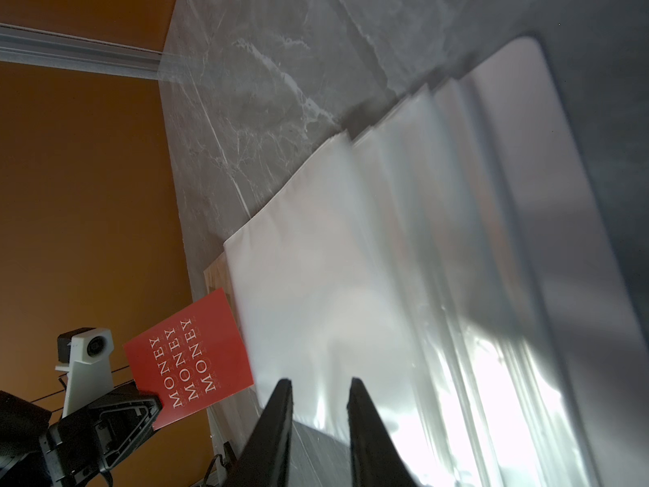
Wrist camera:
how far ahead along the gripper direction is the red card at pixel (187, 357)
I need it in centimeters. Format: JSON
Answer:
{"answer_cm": 13.5}
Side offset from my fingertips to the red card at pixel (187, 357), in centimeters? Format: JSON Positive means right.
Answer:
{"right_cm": -13.6}
